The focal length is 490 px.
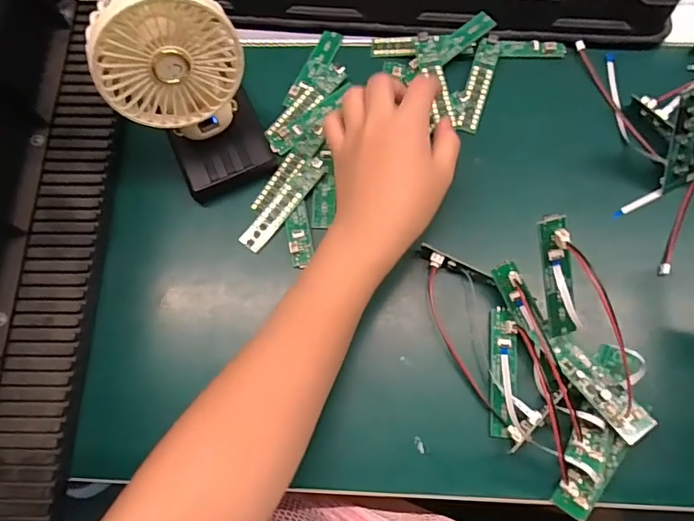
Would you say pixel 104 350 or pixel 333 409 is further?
pixel 104 350

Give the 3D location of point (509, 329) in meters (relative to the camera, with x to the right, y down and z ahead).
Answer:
(0.110, 0.047, 0.335)

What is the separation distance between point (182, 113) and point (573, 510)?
13.88 inches

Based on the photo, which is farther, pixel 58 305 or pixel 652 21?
pixel 652 21

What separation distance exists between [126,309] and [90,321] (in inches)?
1.83

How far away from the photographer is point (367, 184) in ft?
0.991

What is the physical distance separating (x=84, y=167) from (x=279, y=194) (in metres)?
0.145

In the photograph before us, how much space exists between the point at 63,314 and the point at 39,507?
119 mm

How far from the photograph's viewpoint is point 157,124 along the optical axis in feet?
1.079

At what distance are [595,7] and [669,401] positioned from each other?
306 millimetres

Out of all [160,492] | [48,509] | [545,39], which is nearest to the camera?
[160,492]

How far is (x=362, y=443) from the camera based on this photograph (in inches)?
12.54

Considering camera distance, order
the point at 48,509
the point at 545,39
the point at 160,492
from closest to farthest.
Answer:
the point at 160,492 → the point at 48,509 → the point at 545,39

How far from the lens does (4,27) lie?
0.327 m

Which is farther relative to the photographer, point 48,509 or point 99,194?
point 99,194

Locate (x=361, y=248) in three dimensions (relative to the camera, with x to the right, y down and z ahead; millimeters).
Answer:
(9, -7, 299)

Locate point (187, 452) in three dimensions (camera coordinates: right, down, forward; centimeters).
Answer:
(-8.7, 10.4, 26.8)

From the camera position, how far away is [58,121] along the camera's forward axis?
0.384 m

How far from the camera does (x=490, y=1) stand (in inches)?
15.52

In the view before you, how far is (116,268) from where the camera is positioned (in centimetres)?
38.9

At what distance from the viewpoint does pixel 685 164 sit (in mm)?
351

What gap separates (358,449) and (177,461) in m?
0.112

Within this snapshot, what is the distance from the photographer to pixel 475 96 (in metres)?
0.394
